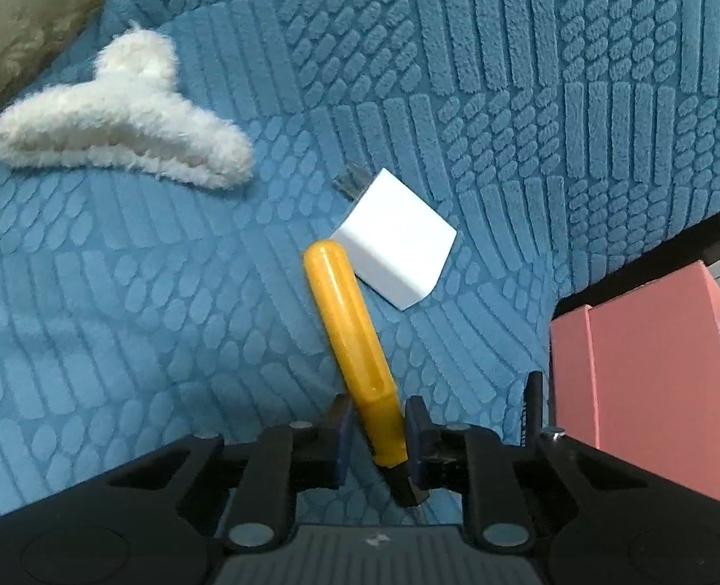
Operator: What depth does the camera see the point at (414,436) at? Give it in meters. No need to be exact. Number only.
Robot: 0.12
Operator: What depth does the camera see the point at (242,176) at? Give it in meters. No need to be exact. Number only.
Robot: 0.17
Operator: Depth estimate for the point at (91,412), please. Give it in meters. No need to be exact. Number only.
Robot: 0.12
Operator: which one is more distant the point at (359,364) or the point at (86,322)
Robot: point at (359,364)
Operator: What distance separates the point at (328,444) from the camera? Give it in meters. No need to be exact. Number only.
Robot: 0.10
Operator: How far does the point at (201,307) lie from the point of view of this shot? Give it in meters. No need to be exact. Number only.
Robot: 0.16
